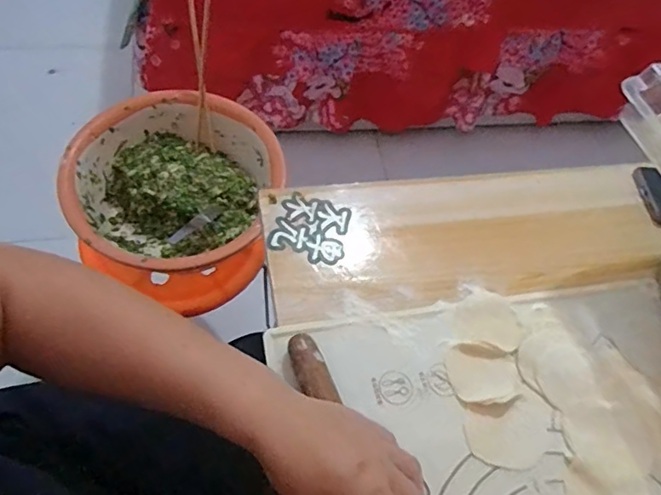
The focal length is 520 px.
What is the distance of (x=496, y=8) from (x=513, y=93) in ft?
0.880

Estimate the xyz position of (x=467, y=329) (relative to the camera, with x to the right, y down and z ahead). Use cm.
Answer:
(12.5, 7.6, 49.2)

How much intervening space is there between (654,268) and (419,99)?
0.766 meters

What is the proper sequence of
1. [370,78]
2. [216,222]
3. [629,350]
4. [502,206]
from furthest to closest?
[370,78] > [216,222] > [502,206] > [629,350]

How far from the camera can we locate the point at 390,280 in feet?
1.677

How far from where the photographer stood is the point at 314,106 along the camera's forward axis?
1.179 m

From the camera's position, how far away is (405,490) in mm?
359

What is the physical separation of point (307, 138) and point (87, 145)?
2.228ft

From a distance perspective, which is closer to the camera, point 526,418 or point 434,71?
point 526,418

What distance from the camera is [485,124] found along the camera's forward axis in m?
1.358

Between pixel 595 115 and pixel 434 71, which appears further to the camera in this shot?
pixel 595 115

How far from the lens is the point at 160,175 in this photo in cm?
73.6

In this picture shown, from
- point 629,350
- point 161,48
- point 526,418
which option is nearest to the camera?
point 526,418

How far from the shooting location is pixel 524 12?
1.072 m

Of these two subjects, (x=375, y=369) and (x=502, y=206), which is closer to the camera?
(x=375, y=369)

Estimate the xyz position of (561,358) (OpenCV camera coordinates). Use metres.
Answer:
(0.206, 0.100, 0.483)

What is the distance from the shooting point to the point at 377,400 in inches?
17.65

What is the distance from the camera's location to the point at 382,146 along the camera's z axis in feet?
4.433

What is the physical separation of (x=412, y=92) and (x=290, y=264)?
32.16 inches

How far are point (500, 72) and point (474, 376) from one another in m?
0.927

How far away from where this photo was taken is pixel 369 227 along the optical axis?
1.779 ft

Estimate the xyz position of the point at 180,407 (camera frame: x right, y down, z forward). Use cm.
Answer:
(-9.7, 10.4, 33.2)

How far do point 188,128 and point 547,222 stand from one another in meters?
0.519
